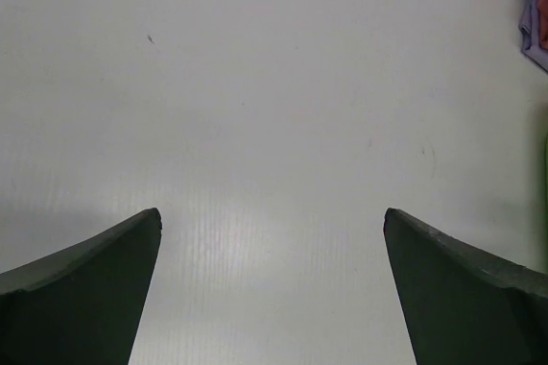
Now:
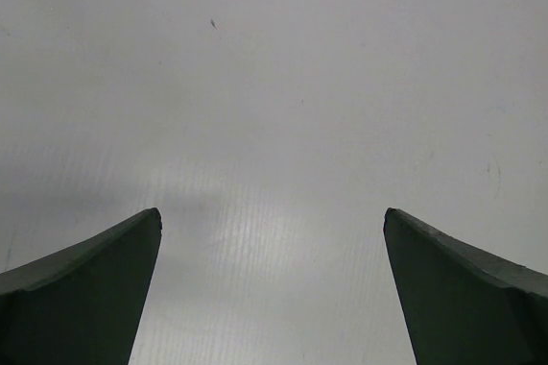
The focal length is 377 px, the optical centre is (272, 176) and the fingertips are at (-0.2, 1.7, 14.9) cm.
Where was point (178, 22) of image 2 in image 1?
[116, 39]
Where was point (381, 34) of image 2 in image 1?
[314, 36]
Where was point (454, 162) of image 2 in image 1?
[392, 148]
